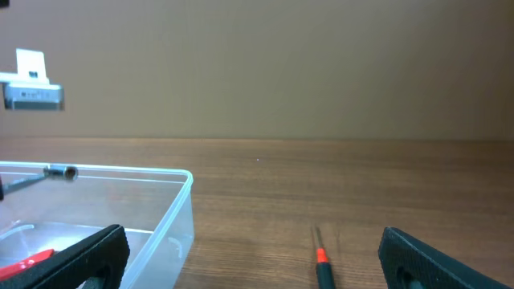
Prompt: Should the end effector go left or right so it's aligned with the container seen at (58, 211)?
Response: Left

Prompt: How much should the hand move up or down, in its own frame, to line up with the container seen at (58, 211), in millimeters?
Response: Down: 172mm

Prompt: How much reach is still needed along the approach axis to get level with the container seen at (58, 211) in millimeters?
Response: 223mm

